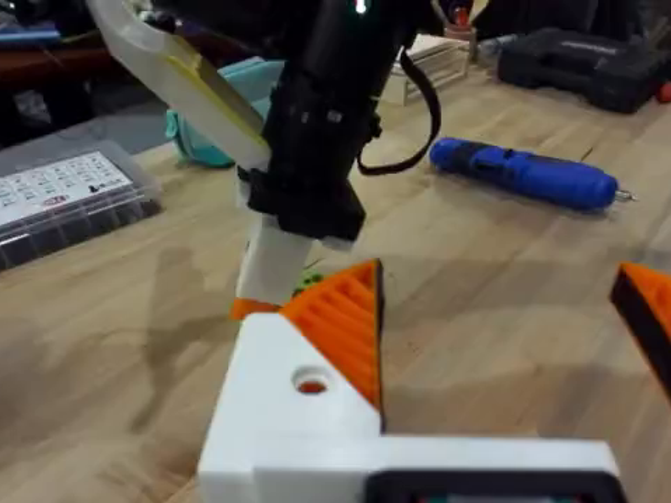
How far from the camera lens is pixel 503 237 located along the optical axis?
49.5 cm

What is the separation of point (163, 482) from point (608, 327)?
339 mm

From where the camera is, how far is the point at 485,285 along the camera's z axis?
0.44 metres

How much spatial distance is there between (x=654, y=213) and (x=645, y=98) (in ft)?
1.09

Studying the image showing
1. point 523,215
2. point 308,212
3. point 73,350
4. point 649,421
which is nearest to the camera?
point 308,212

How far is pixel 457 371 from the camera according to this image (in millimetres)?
363

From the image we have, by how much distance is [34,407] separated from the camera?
355 mm

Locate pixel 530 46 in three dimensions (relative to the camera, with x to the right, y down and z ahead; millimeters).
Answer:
(317, -333, 811)

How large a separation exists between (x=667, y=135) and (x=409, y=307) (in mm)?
520

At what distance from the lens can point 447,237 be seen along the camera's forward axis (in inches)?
19.58

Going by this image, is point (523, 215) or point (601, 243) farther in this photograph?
point (523, 215)

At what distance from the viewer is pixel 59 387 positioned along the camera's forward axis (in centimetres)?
36.7

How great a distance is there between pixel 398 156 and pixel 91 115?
1289mm

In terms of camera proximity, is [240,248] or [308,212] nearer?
[308,212]

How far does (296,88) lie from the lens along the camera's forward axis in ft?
0.91

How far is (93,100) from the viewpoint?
160.4cm

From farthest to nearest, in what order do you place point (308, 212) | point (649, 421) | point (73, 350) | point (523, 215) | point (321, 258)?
point (523, 215)
point (321, 258)
point (73, 350)
point (649, 421)
point (308, 212)

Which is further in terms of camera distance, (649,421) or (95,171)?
(95,171)

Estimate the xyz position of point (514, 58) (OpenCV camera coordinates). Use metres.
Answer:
(0.293, -0.315, 0.816)

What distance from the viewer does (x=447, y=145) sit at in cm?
58.6

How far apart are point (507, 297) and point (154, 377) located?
28.3 centimetres

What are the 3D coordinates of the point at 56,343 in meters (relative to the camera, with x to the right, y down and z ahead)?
(-0.209, 0.070, 0.401)

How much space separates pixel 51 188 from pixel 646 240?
1.922 feet
